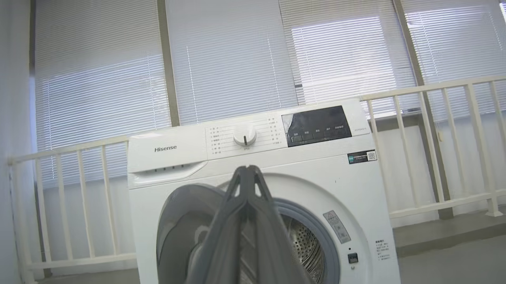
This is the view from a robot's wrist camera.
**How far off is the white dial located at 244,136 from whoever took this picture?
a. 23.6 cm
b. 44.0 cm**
b

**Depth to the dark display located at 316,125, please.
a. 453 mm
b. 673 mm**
a

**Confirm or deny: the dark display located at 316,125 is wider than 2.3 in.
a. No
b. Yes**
b

